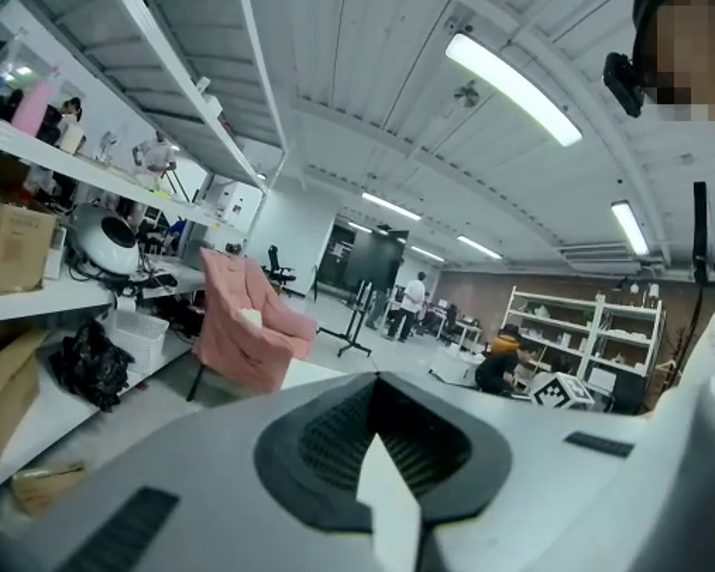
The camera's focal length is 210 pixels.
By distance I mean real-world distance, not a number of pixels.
Measure how far the spot at pixel x=368, y=368 and the spot at pixel x=306, y=172 are from each other. Reply in plain English.

It comes to 3.87 meters.

Between the spot at pixel x=303, y=150 and the spot at pixel x=306, y=172, which is nearer the lens? Reply in plain English.

The spot at pixel x=303, y=150 is the nearer one.

Is the spot at pixel x=353, y=188 nearer than 6 meters to the camera or not?

Yes.

